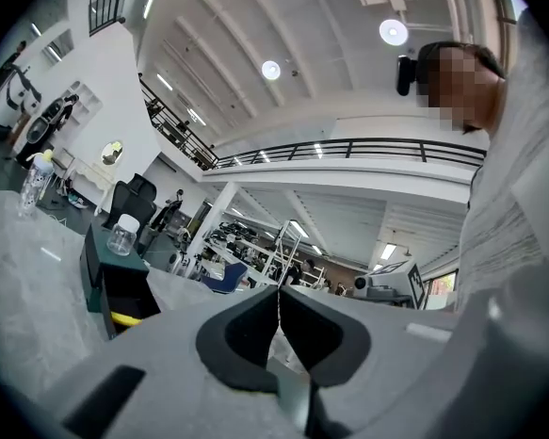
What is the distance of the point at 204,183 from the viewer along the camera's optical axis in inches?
191.45

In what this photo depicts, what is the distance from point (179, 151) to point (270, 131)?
11.060 ft

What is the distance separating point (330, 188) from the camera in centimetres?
201.1

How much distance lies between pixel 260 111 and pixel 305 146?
397.5cm

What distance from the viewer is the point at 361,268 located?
536.5 cm

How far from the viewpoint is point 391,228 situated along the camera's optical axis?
2.484 m

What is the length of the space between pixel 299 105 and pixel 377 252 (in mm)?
5424

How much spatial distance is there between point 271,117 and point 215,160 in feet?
9.491

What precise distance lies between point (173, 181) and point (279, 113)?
477.5cm

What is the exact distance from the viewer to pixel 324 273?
6248mm

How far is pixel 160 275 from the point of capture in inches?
23.53

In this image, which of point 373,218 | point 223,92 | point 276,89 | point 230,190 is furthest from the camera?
point 223,92

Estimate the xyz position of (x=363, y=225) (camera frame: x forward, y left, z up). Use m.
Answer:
(3.057, -2.133, -0.156)

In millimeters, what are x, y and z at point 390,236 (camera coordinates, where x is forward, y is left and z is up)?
(2708, -2648, -417)

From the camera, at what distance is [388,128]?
7.167 feet

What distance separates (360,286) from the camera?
181 mm

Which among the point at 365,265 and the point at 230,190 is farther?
the point at 365,265

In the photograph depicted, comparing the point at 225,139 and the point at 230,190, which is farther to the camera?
the point at 225,139

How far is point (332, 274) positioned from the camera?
6.049 metres

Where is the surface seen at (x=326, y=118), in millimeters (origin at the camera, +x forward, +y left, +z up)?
(3445, -1491, 2940)

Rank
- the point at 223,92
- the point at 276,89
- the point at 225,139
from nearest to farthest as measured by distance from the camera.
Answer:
the point at 276,89 → the point at 223,92 → the point at 225,139

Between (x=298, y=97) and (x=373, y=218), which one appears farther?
(x=298, y=97)

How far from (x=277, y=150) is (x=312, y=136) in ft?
8.099
